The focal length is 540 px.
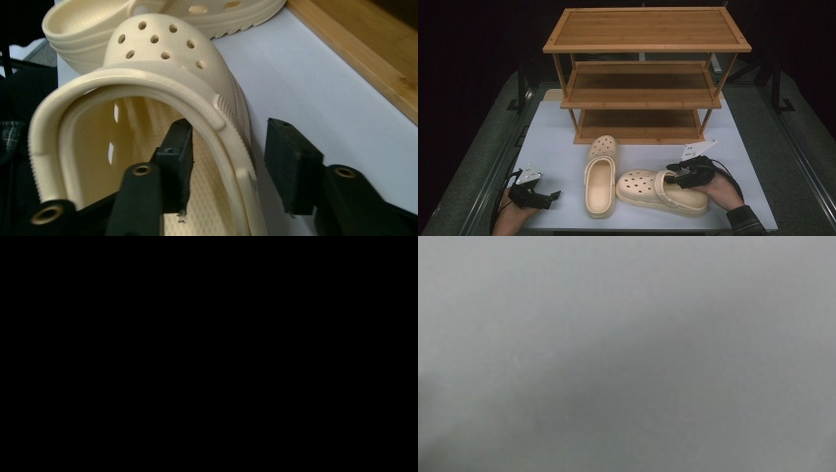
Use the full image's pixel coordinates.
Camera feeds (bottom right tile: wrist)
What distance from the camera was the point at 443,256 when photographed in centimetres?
14.5

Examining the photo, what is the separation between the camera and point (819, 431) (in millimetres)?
129

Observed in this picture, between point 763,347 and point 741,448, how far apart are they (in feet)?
0.09

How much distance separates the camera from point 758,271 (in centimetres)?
14.7

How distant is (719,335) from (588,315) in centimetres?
3.4

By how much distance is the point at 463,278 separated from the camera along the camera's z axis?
5.63 inches

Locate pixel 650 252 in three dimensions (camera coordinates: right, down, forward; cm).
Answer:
(0.6, -2.8, 14.9)

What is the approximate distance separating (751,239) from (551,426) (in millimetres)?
77

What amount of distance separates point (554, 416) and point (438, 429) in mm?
28

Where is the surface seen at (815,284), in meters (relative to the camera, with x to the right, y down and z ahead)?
(0.051, -0.019, 0.147)

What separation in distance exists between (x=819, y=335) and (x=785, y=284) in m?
0.02

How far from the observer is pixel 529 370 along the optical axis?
133mm

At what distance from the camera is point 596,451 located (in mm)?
125

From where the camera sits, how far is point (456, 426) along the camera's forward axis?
126 mm

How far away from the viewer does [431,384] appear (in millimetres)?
130

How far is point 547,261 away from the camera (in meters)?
0.15

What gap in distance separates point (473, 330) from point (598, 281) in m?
0.04

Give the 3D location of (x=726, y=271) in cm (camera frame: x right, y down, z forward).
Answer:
(2.7, -2.3, 14.7)
